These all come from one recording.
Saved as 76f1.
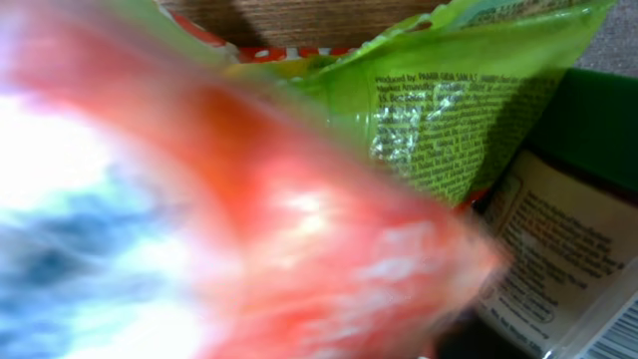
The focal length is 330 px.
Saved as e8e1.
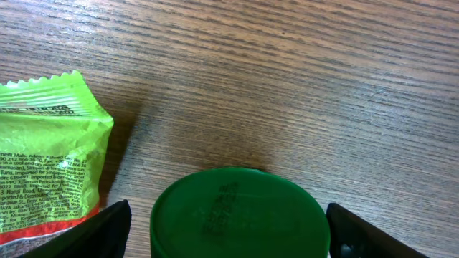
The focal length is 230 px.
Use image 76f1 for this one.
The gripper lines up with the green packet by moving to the right.
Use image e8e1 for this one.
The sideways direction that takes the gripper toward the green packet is left.
